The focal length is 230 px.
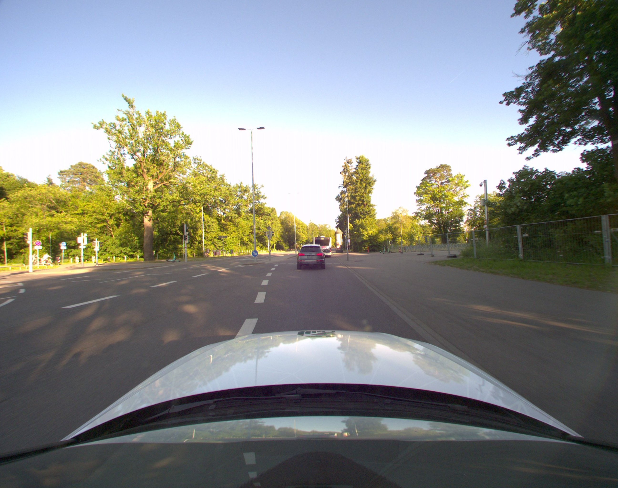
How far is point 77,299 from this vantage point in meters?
6.84

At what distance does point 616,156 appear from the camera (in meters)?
9.76

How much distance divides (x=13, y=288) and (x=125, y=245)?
34.4m

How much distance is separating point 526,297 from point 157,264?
26081mm

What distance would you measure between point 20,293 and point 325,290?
10512 mm

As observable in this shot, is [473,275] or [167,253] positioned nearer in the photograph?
[473,275]

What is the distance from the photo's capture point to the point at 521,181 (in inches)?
537

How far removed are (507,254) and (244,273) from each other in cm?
1456

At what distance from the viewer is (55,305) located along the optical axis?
19.9ft

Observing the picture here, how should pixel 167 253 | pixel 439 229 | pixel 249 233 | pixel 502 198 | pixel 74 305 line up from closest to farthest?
pixel 74 305, pixel 502 198, pixel 167 253, pixel 439 229, pixel 249 233

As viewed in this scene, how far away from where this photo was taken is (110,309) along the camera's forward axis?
5.65m

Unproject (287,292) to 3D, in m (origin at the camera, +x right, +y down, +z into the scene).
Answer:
(-0.81, 1.57, 7.32)

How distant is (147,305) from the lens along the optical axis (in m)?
6.03

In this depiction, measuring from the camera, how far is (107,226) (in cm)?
4269

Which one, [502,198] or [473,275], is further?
[502,198]

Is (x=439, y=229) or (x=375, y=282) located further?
(x=439, y=229)

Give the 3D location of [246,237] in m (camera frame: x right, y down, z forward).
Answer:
(-18.77, -1.30, 65.01)

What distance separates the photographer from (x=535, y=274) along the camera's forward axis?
7971 millimetres

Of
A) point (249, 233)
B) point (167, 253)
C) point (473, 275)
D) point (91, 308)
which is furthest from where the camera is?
point (249, 233)

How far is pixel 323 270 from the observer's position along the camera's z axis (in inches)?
542

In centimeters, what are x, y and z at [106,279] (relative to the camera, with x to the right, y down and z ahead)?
(-1023, 178, 1143)

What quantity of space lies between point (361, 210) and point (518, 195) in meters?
46.6

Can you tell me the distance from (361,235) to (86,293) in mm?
41235
